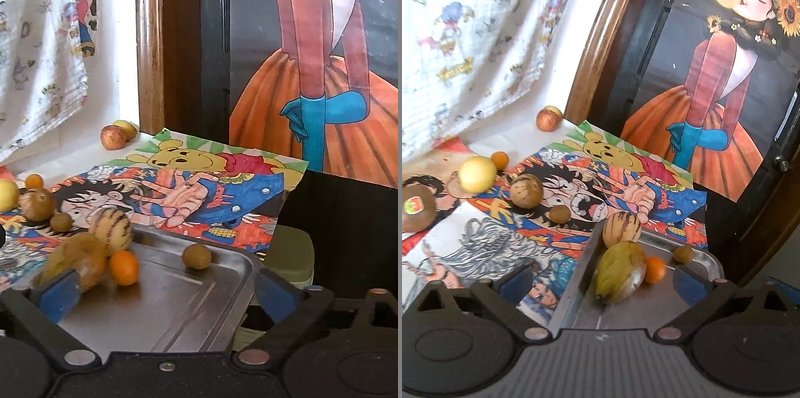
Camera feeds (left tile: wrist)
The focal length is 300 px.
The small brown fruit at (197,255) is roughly 2.9 cm across.
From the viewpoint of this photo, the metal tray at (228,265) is 28.7 cm away.
